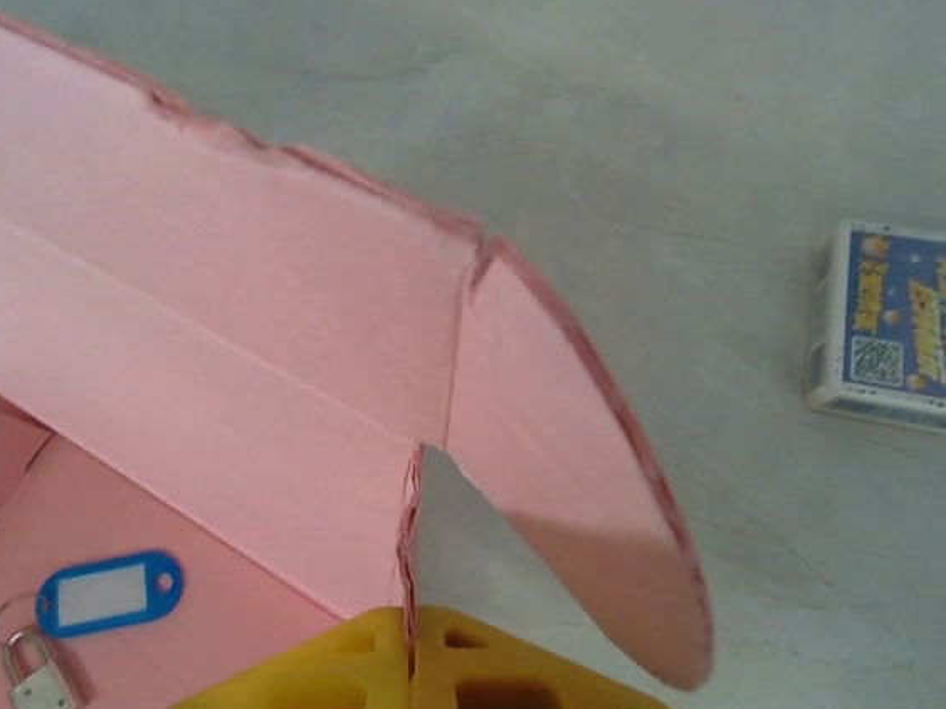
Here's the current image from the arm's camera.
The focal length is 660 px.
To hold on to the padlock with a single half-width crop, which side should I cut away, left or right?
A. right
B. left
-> A
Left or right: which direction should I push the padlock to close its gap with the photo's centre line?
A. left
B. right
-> B
